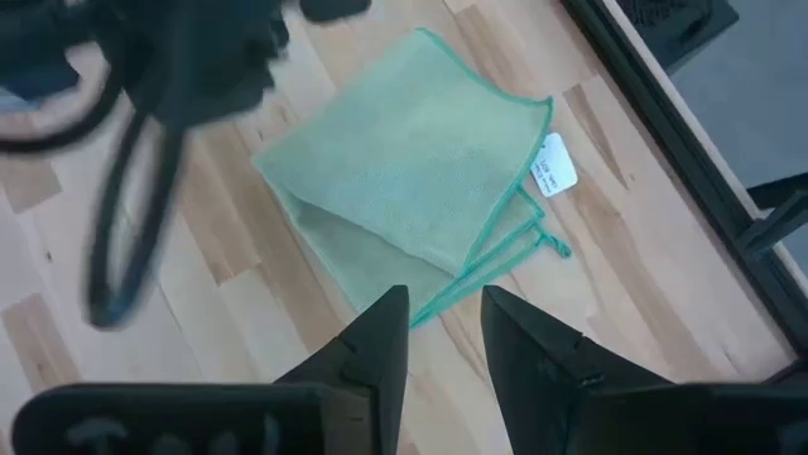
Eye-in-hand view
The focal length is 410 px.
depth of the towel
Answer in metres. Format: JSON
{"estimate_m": 0.360}
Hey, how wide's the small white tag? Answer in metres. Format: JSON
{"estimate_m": 0.036}
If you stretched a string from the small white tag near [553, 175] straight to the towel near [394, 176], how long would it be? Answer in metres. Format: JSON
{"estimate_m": 0.141}
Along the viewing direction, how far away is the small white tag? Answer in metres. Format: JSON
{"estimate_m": 0.362}
